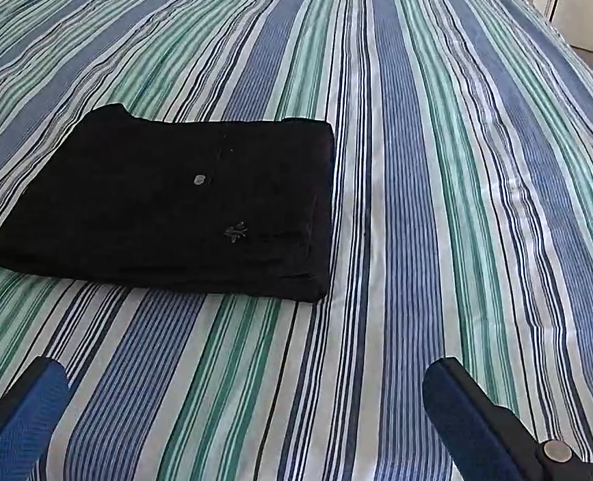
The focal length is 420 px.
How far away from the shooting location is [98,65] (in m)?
0.598

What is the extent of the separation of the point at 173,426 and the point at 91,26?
0.786 m

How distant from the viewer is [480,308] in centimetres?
35.3

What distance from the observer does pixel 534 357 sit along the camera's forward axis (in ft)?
1.056

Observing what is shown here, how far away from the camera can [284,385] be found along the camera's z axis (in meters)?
0.288

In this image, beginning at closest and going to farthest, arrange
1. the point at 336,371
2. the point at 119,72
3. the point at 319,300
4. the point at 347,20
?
the point at 336,371 < the point at 319,300 < the point at 119,72 < the point at 347,20

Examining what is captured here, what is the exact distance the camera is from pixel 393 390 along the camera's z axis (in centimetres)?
29.0

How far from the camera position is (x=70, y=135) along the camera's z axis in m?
0.458

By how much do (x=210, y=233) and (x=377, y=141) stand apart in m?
0.260

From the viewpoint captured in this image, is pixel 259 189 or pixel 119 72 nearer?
pixel 259 189

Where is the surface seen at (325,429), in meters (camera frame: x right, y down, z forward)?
(0.022, 0.126, 0.261)

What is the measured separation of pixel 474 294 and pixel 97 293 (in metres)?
0.338

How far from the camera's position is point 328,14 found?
2.472ft

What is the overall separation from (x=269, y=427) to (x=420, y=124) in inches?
16.69

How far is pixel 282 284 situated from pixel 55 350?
0.194 meters

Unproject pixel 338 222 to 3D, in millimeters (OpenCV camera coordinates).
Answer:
(42, -18, 414)

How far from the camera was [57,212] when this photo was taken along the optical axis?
35.2 cm

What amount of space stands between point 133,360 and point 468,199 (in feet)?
1.238

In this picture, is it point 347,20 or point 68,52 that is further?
point 347,20

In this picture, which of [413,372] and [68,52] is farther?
[68,52]

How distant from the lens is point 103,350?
295 millimetres

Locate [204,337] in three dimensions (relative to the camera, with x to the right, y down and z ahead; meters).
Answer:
(-0.070, 0.075, 0.315)

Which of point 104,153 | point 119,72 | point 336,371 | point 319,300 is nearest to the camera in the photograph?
point 336,371
